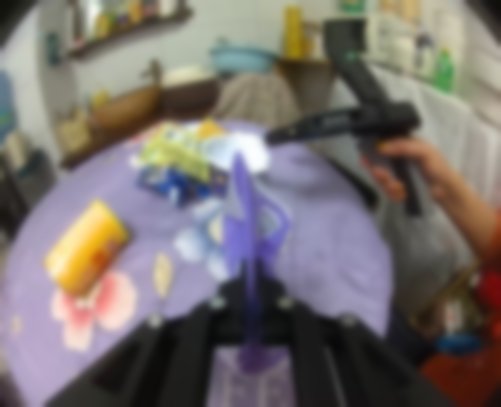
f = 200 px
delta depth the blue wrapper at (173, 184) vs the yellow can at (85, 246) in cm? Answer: Approximately 8.5cm.
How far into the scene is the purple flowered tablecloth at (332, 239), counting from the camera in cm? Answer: Estimated at 22.1cm.
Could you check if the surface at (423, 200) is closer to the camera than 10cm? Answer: No
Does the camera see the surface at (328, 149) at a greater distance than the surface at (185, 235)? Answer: Yes
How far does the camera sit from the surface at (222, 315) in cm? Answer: The depth is 7.1cm.
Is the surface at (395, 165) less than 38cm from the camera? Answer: Yes
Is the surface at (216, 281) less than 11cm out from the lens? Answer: No
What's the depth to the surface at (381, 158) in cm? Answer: I'd estimate 17.7cm.
